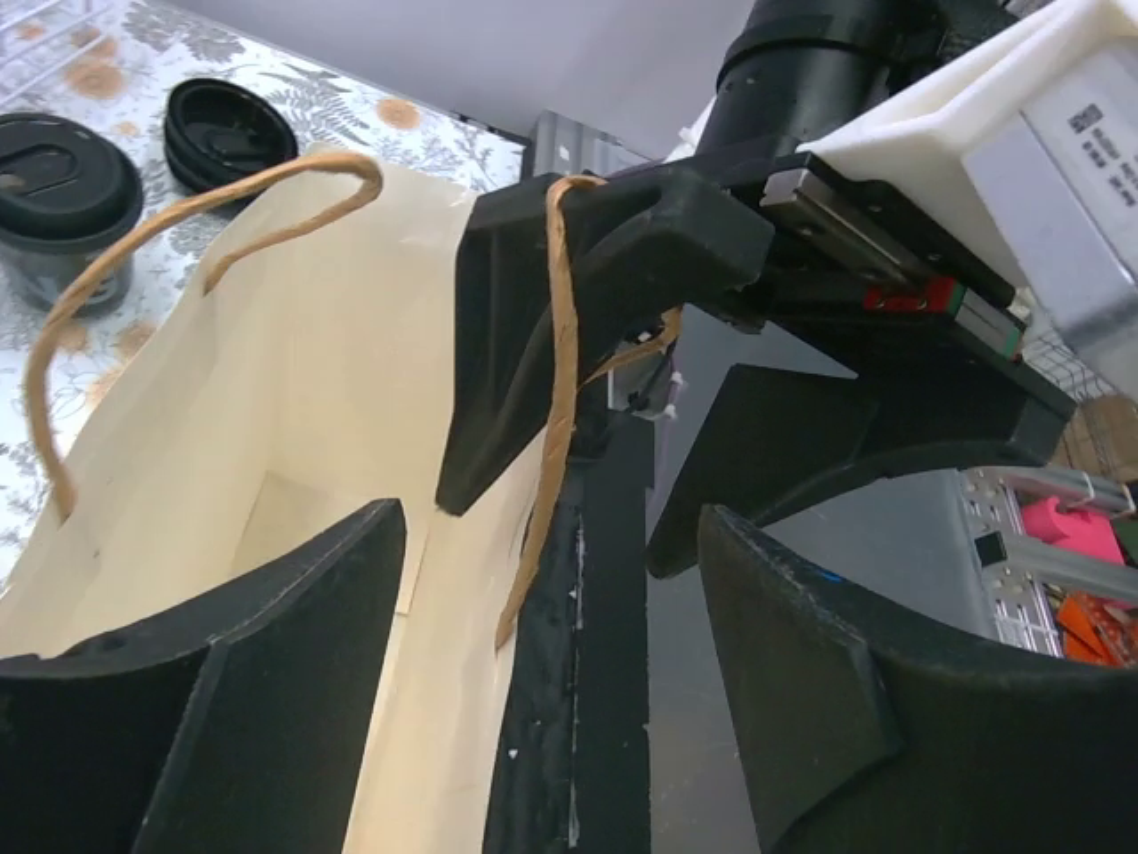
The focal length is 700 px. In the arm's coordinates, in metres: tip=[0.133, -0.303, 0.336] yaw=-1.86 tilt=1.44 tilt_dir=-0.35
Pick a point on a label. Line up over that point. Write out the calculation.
Label: at (1085, 120)
Where the gripper would land: (338, 731)
Error right in the image: about 0.034 m
Error up in the image: about 0.019 m
Image right, in the arm's axes = (cos(yaw), sin(yaw)) = (cos(-1.86), sin(-1.86)) = (-0.285, -0.958)
Image up, in the arm's axes = (-sin(yaw), cos(yaw)) = (0.958, -0.285)
Move = error right * image right + error up * image up = 0.034 * (-0.285, -0.958) + 0.019 * (0.958, -0.285) = (0.009, -0.038) m
Target = tip + move = (0.133, -0.303) + (0.009, -0.038) = (0.142, -0.341) m
Distance to move = sqrt(0.009^2 + (-0.038)^2) = 0.039 m
Already lined up (within 0.02 m)? 0.039 >= 0.02, so no
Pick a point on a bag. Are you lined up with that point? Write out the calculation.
Bag: at (287, 401)
Where the gripper would land: (338, 731)
Error right in the image: about -0.066 m
Error up in the image: about 0.162 m
Image right, in the arm's axes = (cos(yaw), sin(yaw)) = (cos(-1.86), sin(-1.86)) = (-0.285, -0.958)
Image up, in the arm's axes = (-sin(yaw), cos(yaw)) = (0.958, -0.285)
Move = error right * image right + error up * image up = -0.066 * (-0.285, -0.958) + 0.162 * (0.958, -0.285) = (0.174, 0.017) m
Target = tip + move = (0.133, -0.303) + (0.174, 0.017) = (0.307, -0.286) m
Distance to move = sqrt(0.174^2 + 0.017^2) = 0.175 m
Lined up (within 0.02 m)? 0.175 >= 0.02, so no
